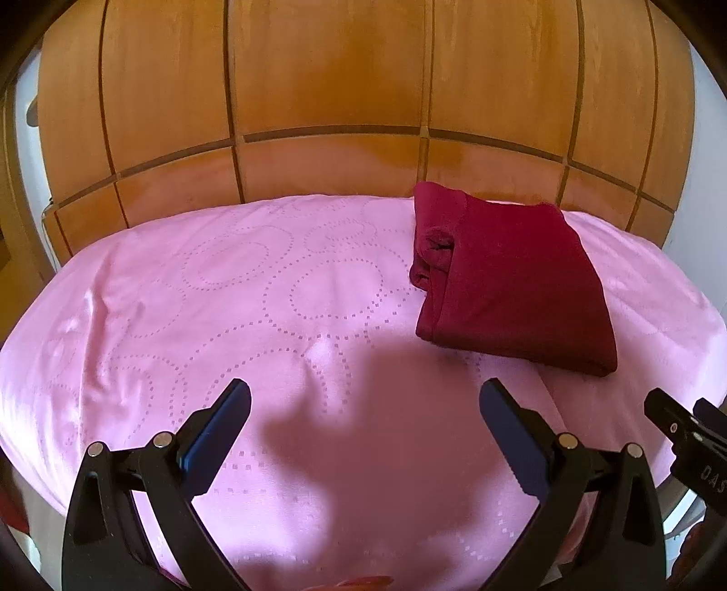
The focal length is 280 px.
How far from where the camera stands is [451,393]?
0.613 feet

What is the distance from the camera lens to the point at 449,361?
20.9cm

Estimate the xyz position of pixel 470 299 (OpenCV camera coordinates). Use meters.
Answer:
(0.083, -0.003, 0.205)

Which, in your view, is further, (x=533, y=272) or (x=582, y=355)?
(x=533, y=272)

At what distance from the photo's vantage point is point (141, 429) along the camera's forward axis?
0.15 metres

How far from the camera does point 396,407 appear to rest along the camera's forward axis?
0.18 metres

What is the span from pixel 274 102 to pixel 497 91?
423 millimetres

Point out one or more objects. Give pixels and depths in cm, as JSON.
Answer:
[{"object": "dark red garment", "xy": [510, 277], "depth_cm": 22.1}, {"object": "pink bedspread", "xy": [227, 294], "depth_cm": 26.8}]

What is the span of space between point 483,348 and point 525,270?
0.09 metres

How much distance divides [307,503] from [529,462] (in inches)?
4.85

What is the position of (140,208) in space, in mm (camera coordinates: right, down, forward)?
(-507, -218, 457)

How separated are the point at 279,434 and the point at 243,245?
0.27 meters

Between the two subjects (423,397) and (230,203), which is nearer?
(423,397)

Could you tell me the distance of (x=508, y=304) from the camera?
207 millimetres

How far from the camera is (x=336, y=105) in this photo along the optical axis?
407 millimetres

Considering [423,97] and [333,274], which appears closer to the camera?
[333,274]

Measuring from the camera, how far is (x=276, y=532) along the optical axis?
0.11 metres

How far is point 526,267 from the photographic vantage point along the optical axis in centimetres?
23.1
